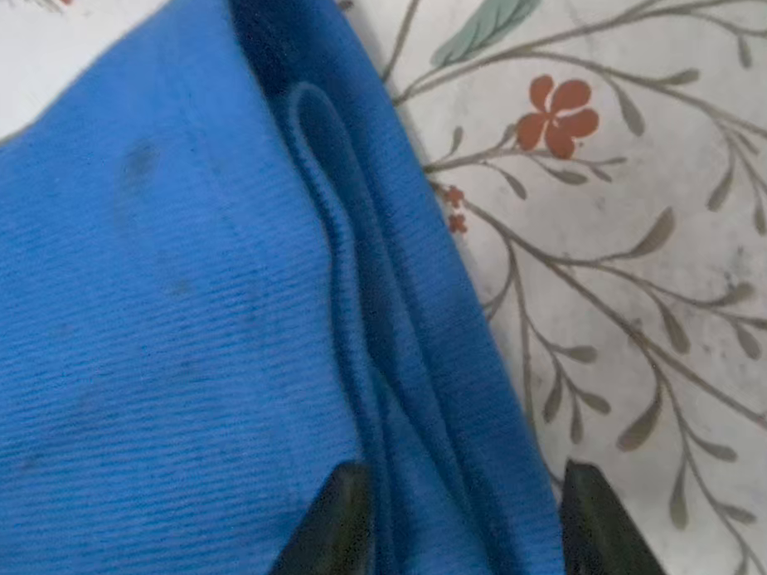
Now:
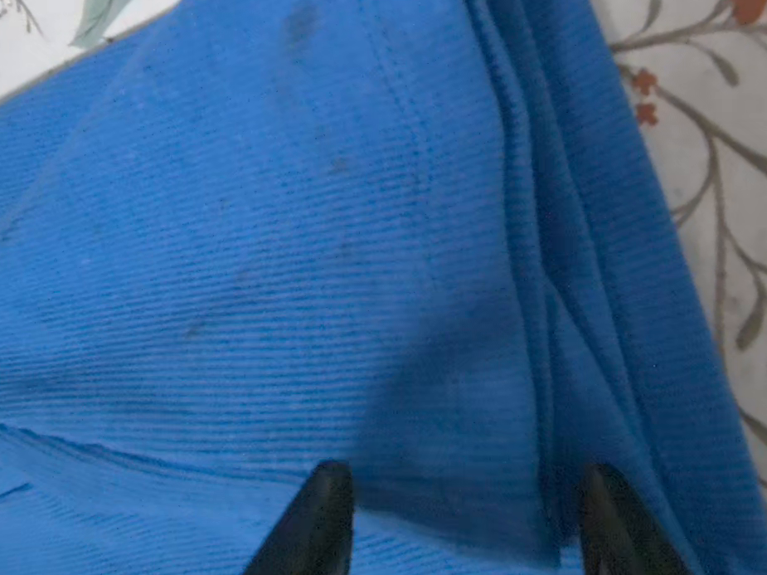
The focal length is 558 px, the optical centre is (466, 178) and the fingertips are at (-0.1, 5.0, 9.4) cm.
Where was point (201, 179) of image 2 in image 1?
[41, 307]
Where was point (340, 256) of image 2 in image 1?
[182, 374]
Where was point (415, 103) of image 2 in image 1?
[249, 228]
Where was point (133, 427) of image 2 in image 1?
out of view
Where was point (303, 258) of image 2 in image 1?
[146, 378]
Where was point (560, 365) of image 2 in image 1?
[394, 455]
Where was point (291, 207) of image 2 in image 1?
[135, 329]
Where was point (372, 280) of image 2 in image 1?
[213, 395]
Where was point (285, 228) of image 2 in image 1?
[129, 349]
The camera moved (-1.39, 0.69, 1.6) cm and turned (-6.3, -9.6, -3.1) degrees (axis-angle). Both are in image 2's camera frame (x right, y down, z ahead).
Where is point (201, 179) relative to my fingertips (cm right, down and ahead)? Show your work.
Same point in image 1: (41, 307)
Lens distortion: small, but non-square pixels can throw off triangulation
Estimated depth ≈ 11.6 cm
Right of the camera = (x − centre x) × depth ÷ focal length = (201 − 466) × 11.6 ÷ 558 = -5.5 cm
Down from the camera = (y − centre y) × depth ÷ focal length = (179 − 178) × 11.6 ÷ 558 = 0.0 cm
Offset = (right, down, depth) − fingertips = (-5.5, 0.0, 11.6) − (-0.1, 5.0, 9.4) = (-5.4, -5.0, 2.2) cm
Would closing now pinch that exact spot? no
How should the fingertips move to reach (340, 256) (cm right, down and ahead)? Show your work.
Same point in image 1: (182, 374)
Lens distortion: small
Without the rotation = (182, 374) rotated by (6.3, 9.6, 3.1) degrees = (290, 285)
Disparity in x = 290 − 340 = -50 px
Pixels from centre = 290 − 466 = -176 px
Depth = (focal length × move right − pixels from centre × move ahead) ÷ disparity = (558 × (-1.39) − (-176) × 1.6) ÷ (-50) = (-775.62 − (-281.6)) ÷ (-50) = -494.02 ÷ (-50) = 9.9 cm
Right of the camera = (x − centre x) × depth ÷ focal length = (340 − 466) × 9.9 ÷ 558 = -2.2 cm
Down from the camera = (y − centre y) × depth ÷ focal length = (256 − 178) × 9.9 ÷ 558 = 1.4 cm
Offset = (right, down, depth) − fingertips = (-2.2, 1.4, 9.9) − (-0.1, 5.0, 9.4) = (-2.1, -3.6, 0.5) cm
Would closing now pinch that exact spot? no
